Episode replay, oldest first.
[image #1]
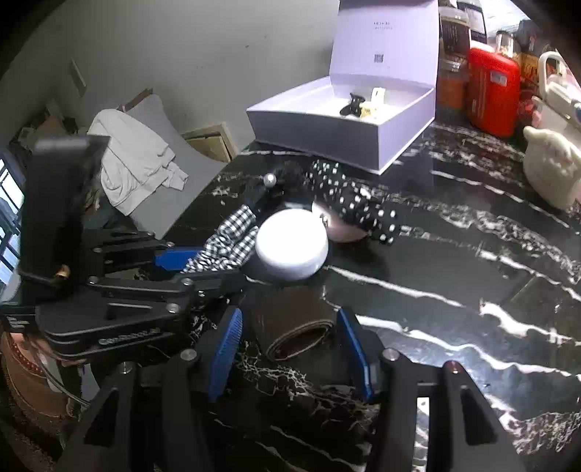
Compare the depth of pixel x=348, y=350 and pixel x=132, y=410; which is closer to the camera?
pixel x=132, y=410
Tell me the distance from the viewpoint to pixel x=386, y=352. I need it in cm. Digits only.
7.3
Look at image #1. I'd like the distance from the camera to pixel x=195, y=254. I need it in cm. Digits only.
16.8
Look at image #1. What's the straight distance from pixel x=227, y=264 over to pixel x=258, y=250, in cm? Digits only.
3.4
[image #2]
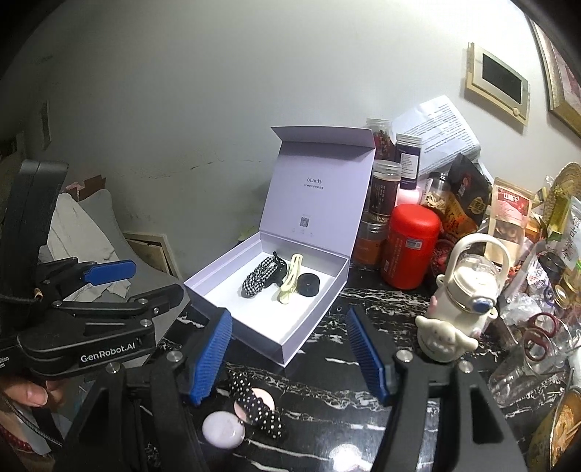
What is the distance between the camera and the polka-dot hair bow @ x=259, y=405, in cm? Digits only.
20.1
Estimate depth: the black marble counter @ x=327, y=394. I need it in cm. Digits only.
24.5
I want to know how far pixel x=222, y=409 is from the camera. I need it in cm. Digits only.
22.4
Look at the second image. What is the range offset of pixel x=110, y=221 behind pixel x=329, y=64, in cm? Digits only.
29.4
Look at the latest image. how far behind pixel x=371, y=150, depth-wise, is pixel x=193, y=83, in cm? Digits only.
13.3
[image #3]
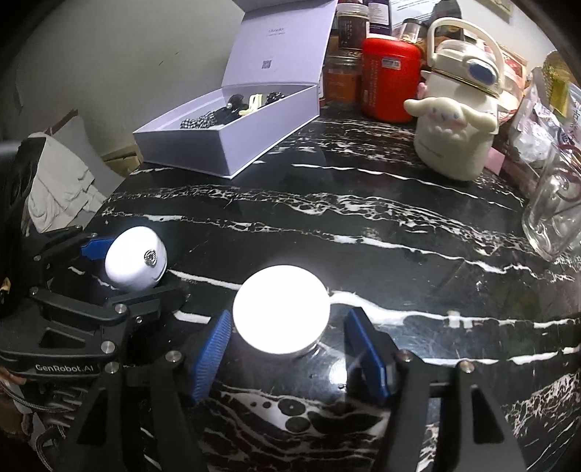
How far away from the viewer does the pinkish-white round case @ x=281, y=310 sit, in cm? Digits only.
10.7
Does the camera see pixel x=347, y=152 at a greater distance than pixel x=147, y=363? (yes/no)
yes
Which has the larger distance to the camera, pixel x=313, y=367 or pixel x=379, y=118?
pixel x=379, y=118
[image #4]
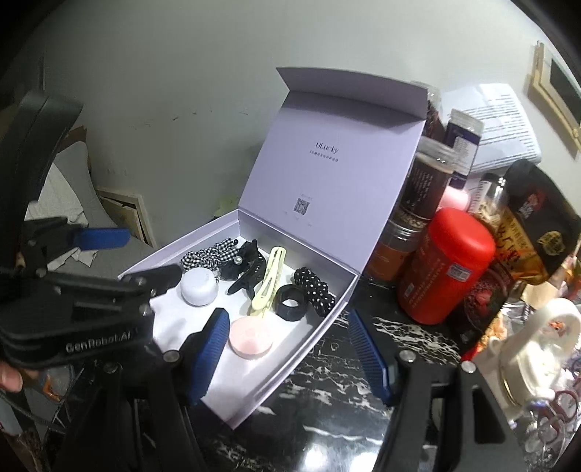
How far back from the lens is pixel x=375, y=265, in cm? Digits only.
32.4
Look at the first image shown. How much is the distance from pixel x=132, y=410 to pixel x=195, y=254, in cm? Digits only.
13.5
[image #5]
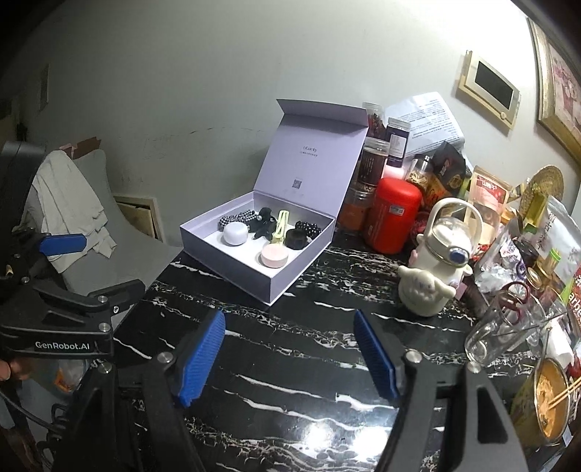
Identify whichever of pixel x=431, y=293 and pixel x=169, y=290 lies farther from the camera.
pixel x=169, y=290
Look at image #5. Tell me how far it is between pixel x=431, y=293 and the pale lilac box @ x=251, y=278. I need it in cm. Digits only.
27.4
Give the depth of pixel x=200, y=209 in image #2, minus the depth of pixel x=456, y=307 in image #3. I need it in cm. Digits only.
63.4
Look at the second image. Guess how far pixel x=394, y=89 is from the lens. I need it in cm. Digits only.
42.5
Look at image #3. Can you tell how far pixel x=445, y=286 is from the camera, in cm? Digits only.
12.9
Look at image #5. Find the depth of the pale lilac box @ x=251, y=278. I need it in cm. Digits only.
33.2
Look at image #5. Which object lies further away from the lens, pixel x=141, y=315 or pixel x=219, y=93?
pixel x=219, y=93
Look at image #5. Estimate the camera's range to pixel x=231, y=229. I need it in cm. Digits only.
43.9
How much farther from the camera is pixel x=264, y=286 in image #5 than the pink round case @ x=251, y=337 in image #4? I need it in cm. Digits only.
9.0
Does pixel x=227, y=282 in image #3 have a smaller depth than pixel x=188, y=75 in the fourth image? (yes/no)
yes
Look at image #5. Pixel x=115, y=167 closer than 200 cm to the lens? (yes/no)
yes
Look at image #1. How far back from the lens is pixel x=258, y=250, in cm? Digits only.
15.0
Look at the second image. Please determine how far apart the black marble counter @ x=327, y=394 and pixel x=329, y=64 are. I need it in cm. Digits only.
67.6
